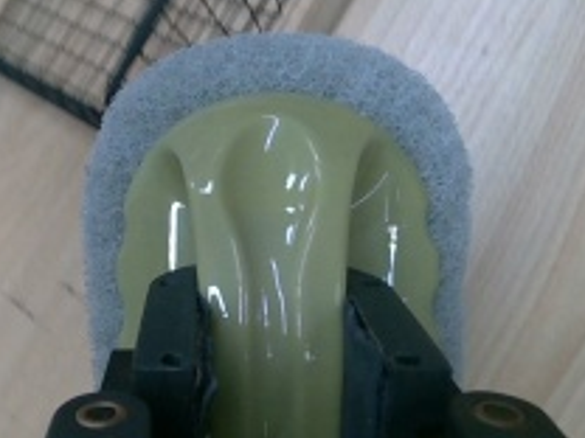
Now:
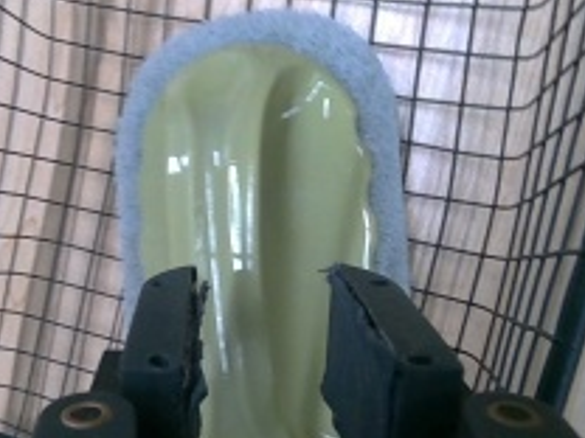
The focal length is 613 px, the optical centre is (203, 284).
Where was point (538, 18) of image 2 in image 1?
out of view
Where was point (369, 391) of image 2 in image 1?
on the gripper
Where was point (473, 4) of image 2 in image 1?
out of view
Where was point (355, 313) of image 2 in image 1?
on the gripper
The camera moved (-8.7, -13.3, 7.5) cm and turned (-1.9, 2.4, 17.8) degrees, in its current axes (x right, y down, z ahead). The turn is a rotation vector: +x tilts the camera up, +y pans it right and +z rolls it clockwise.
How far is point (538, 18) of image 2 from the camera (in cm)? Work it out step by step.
Same point in image 1: out of view, so can't triangulate
Depth by eye ≈ 16.0 cm
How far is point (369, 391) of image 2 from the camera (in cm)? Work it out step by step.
Same point in image 1: it moves with the camera, so can't triangulate
Depth by eye ≈ 8.3 cm
